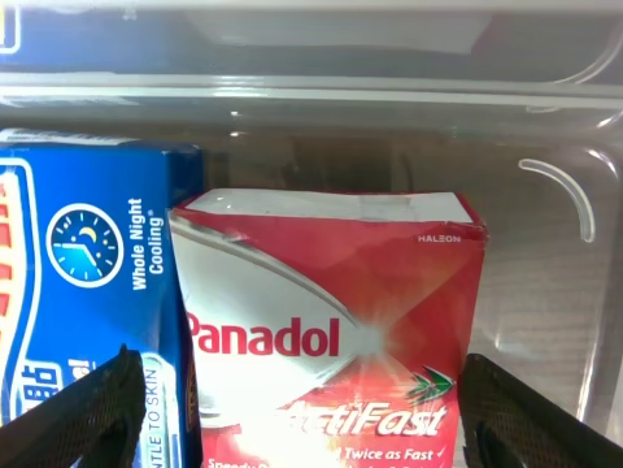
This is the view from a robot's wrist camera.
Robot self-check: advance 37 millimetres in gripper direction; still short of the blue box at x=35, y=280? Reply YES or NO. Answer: NO.
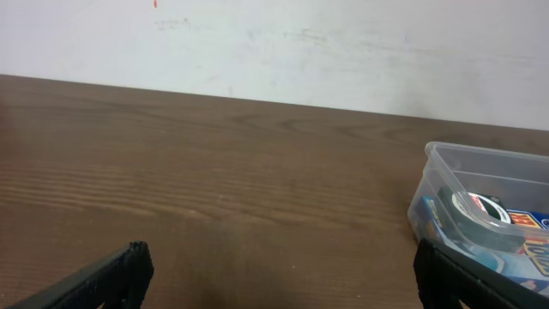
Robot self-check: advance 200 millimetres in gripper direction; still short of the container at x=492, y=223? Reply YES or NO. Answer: NO.
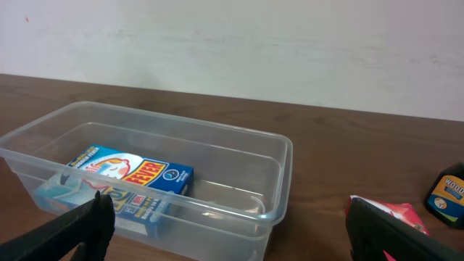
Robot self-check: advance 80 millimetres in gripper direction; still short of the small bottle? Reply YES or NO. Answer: YES.
